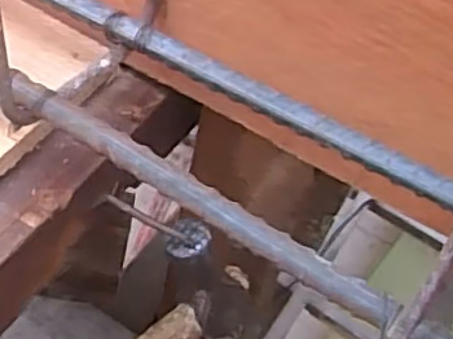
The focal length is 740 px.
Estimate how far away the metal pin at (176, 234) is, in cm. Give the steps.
Edges: (108, 202), (210, 233)
Actual size: about 5.4 cm
Size in the image = sqrt((210 - 108)^2 + (233 - 202)^2) = 107 px
Depth = focal length * actual size / size in the image = 740 * 5.4 / 107 = 37.3 cm
